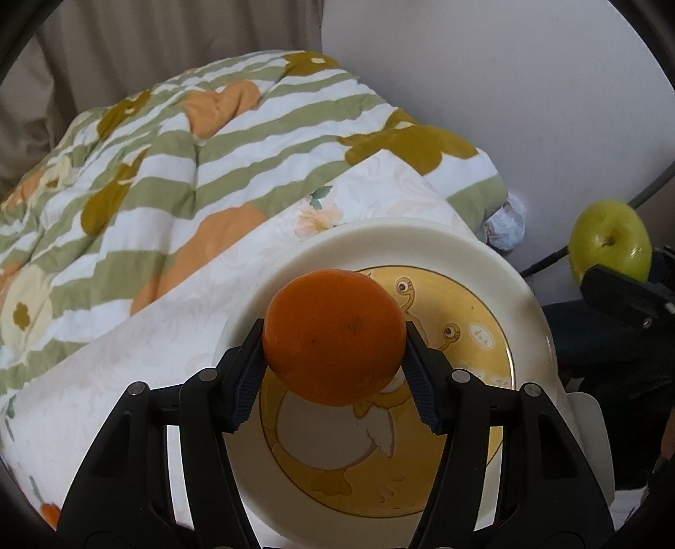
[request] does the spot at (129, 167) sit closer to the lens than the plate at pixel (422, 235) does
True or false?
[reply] false
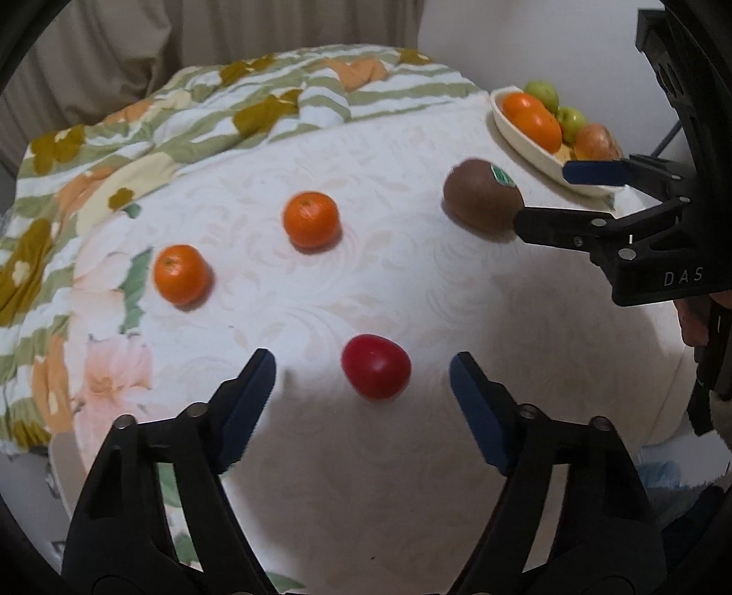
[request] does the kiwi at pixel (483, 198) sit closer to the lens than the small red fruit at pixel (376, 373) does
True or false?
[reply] false
